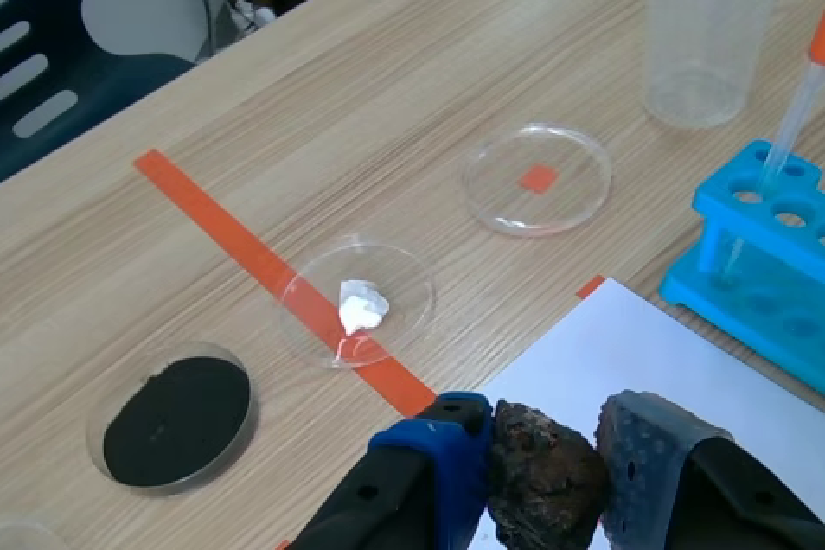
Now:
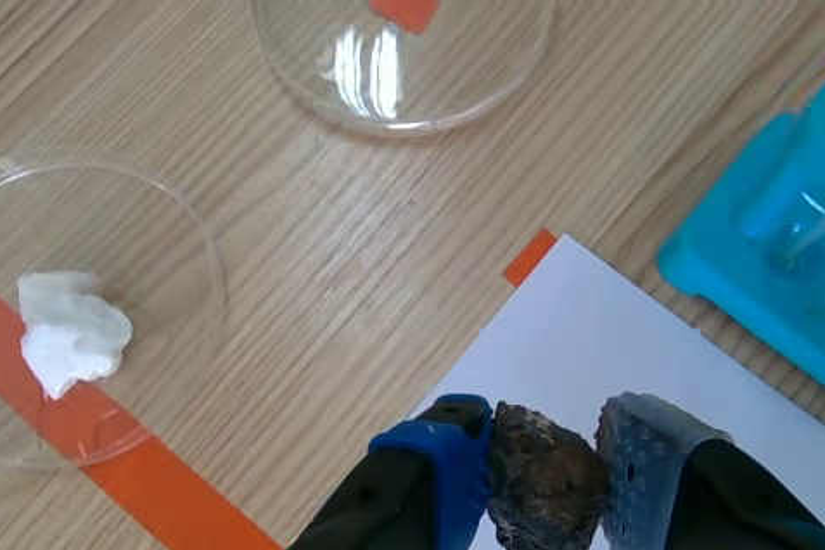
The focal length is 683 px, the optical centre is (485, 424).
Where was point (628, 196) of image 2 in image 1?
[644, 262]
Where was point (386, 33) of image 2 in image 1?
[525, 194]
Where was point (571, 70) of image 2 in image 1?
[618, 209]
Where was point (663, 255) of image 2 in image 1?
[661, 285]
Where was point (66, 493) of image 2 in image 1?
[344, 379]
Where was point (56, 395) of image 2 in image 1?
[349, 333]
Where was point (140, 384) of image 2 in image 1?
[388, 333]
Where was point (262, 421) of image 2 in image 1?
[446, 352]
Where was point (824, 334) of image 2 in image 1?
[740, 315]
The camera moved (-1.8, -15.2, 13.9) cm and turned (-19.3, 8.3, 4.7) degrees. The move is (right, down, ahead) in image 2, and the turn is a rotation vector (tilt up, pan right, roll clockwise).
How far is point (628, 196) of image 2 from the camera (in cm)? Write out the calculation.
Match in image 1: (644, 262)
Lens distortion: small
Corrected for the turn = (644, 262) rotated by (19.3, -8.3, -4.7) degrees = (532, -17)
Disparity in y = -17 − 196 = -213 px
Pixels from centre = -17 − 424 = -441 px
Depth = (focal length × move down − pixels from centre × move ahead) ÷ disparity = (683 × (-15.2) − (-441) × 13.9) ÷ (-213) = (-10381.6 − (-6129.9)) ÷ (-213) = -4251.7 ÷ (-213) = 20.0 cm
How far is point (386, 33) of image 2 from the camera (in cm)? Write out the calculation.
Match in image 1: (525, 194)
Lens distortion: small
Corrected for the turn = (525, 194) rotated by (19.3, -8.3, -4.7) degrees = (389, -109)
Disparity in y = -109 − 33 = -142 px
Pixels from centre = -109 − 424 = -533 px
Depth = (focal length × move down − pixels from centre × move ahead) ÷ disparity = (683 × (-15.2) − (-533) × 13.9) ÷ (-142) = (-10381.6 − (-7408.7)) ÷ (-142) = -2972.9 ÷ (-142) = 20.9 cm
